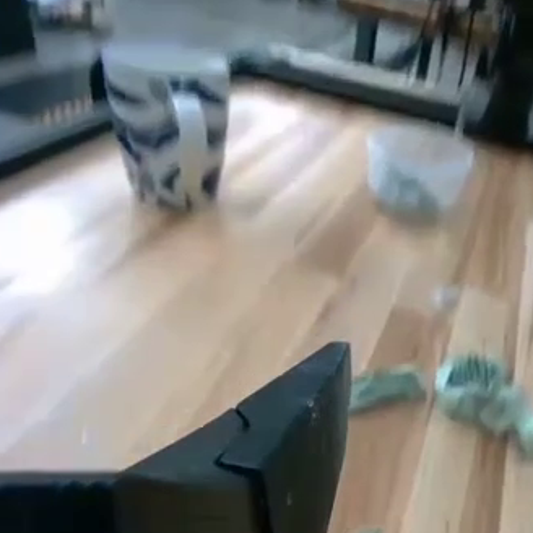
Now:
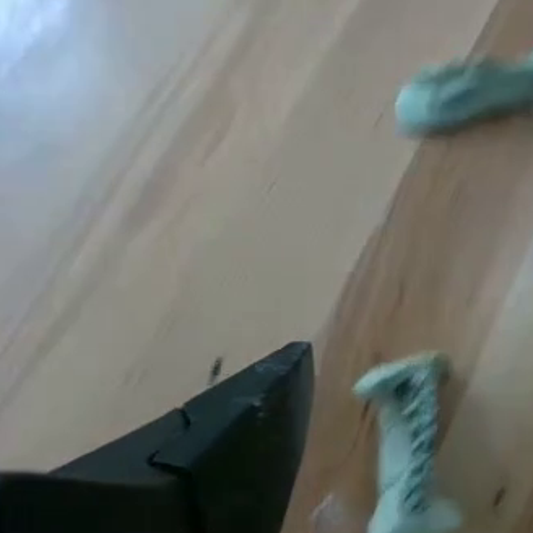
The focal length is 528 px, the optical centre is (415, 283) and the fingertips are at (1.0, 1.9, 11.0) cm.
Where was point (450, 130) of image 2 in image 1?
[363, 411]
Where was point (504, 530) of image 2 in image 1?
out of view
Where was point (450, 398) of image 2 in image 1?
out of view
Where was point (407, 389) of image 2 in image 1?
out of view
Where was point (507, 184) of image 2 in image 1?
[399, 439]
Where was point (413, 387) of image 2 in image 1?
out of view
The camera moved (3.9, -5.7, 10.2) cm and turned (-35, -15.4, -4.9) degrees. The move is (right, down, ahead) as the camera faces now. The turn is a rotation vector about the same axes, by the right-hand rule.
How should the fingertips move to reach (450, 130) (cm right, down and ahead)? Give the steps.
Match in image 1: (363, 411)
Lens distortion: small
Corrected for the turn = (363, 411) rotated by (35, 15.4, 4.9) degrees = (515, 76)
Parallax in x = 515 - 450 = 65 px
Pixels from centre = 515 - 415 = 100 px
Depth = (focal length * move right - pixels from centre * move ahead) / parallax = (528 * 3.9 - 100 * 10.2) / 65 = (2059.2 - 1020) / 65 = 1039.2 / 65 = 16.0 cm
Right of the camera = (x - centre x) * depth / focal length = (450 - 415) * 16.0 / 528 = 1.1 cm
Down from the camera = (y - centre y) * depth / focal length = (130 - 283) * 16.0 / 528 = -4.6 cm
From the fingertips = (right, down, depth) - fingertips = (1.1, -4.6, 16.0) - (1.0, 1.9, 11.0) = (0.1, -6.5, 5.0) cm
Between the fingers? no
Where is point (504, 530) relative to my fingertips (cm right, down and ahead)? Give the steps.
Match in image 1: out of view, so can't triangulate
Estimated depth: about 13.0 cm
Right of the camera = (x - centre x) * depth / focal length = (504 - 415) * 13.0 / 528 = 2.2 cm
Down from the camera = (y - centre y) * depth / focal length = (530 - 283) * 13.0 / 528 = 6.1 cm
From the fingertips = (right, down, depth) - fingertips = (2.2, 6.1, 13.0) - (1.0, 1.9, 11.0) = (1.2, 4.2, 2.0) cm
Between the fingers? no
